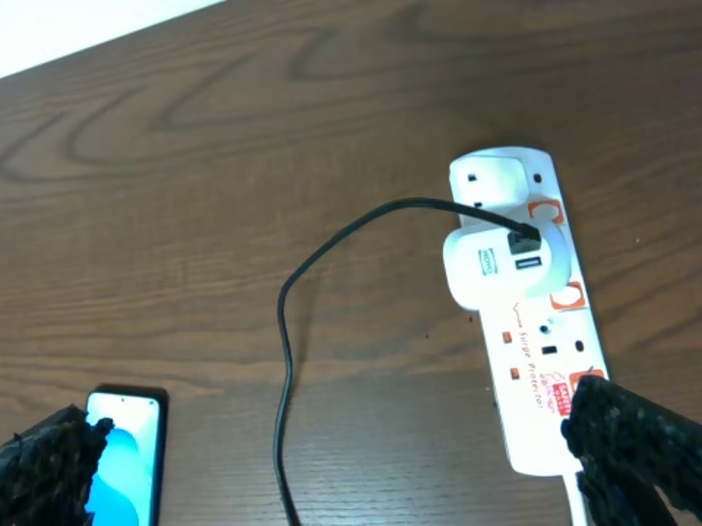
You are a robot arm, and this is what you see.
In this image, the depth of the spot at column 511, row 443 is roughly 29.6 cm.
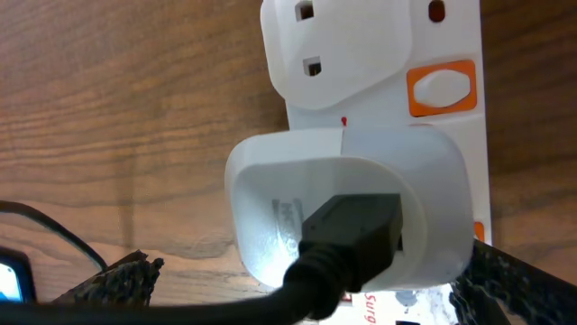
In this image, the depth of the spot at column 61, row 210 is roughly 20.9 cm.
